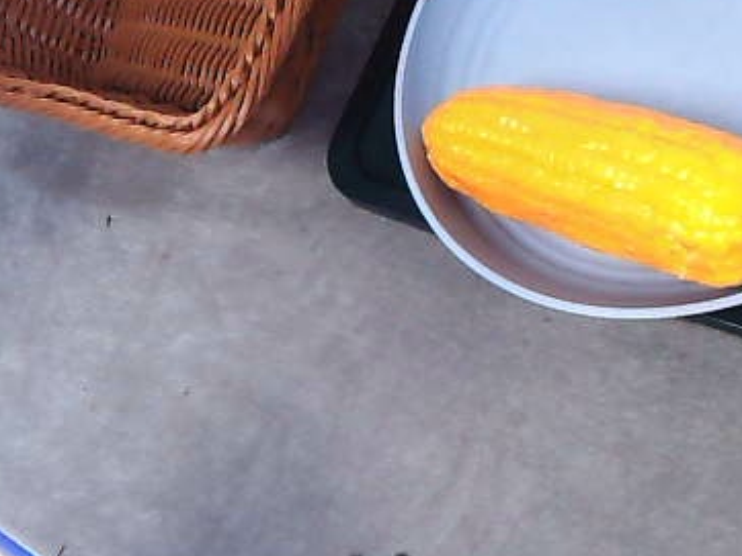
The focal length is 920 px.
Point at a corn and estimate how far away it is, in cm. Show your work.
Position in the image: (671, 193)
Opposite edges: (591, 247), (636, 107)
Size in the image = sqrt((636 - 591)**2 + (247 - 107)**2) = 147 px
Actual size ~ 4.5 cm
Distance = focal length * actual size / size in the image = 920 * 4.5 / 147 = 28.2 cm
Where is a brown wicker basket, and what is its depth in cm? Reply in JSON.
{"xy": [134, 19], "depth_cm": 47.5}
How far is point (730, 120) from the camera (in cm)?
31.1
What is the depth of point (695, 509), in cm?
28.9
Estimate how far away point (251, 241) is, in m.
0.405
